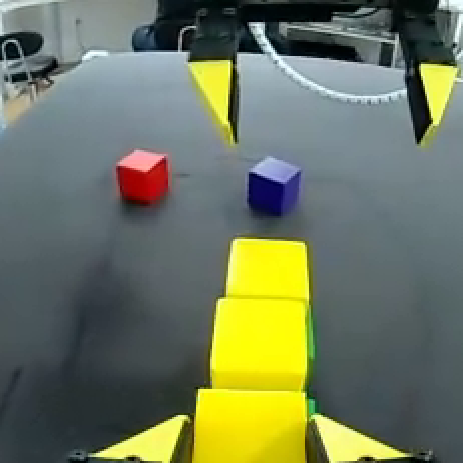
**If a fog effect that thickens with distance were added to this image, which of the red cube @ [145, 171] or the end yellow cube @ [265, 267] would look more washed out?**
The red cube

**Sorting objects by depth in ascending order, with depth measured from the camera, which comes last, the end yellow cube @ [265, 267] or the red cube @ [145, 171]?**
The red cube

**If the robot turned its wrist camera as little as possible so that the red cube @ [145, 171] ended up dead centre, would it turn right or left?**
Left

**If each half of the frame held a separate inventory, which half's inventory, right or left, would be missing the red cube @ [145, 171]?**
Right

